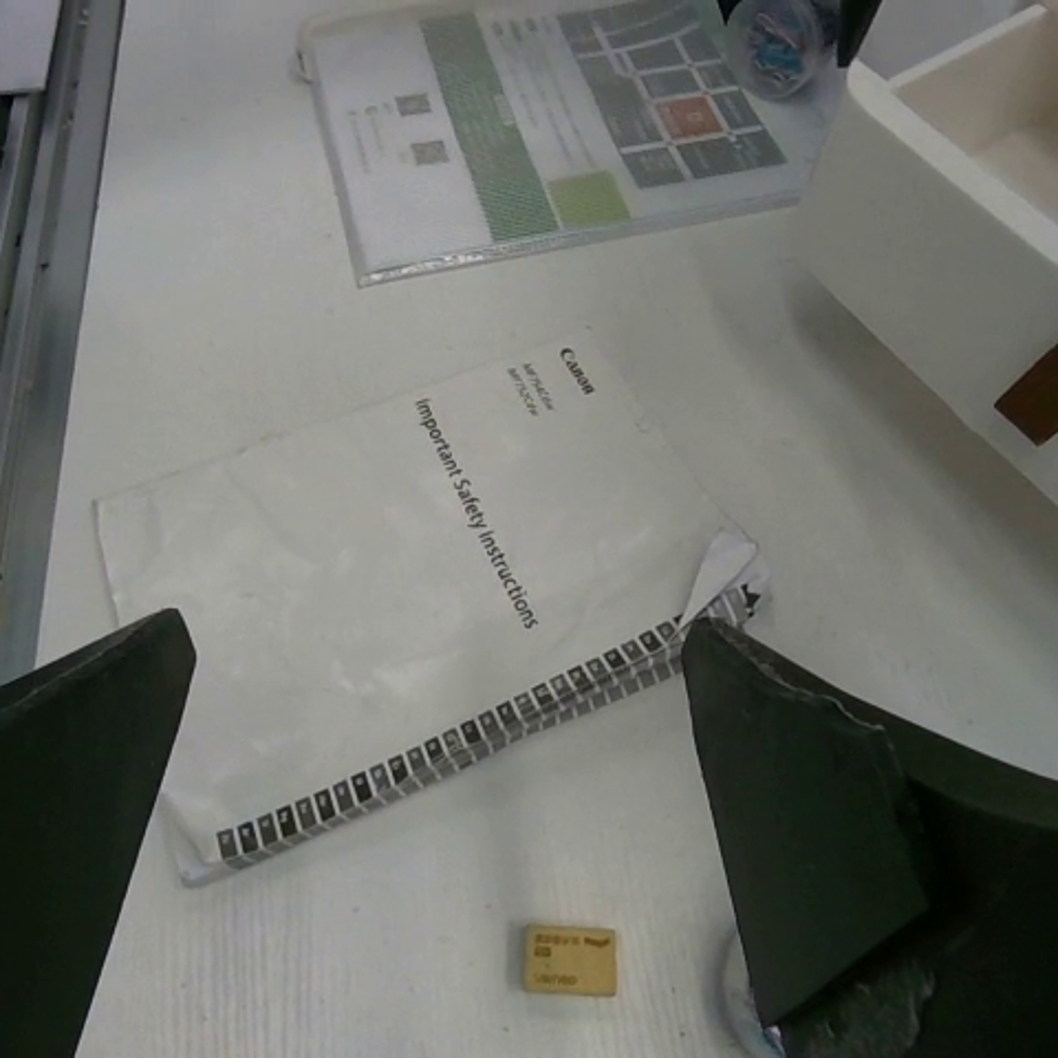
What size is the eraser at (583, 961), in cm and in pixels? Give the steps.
Real size ≈ 3.2 cm
Edges: (526, 958), (616, 963)
Size in pixels = √((616 - 526)² + (963 - 958)²) = 90 px
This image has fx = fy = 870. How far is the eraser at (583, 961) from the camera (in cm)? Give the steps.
Distance = focal length · real size / size in pixels = 870 · 3.2 / 90 = 30.9 cm
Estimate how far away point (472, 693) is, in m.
0.342
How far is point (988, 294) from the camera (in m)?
0.292
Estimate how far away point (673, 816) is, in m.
0.336
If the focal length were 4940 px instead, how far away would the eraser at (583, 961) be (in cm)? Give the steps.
Distance = focal length · real size / size in pixels = 4940 · 3.2 / 90 = 175.6 cm
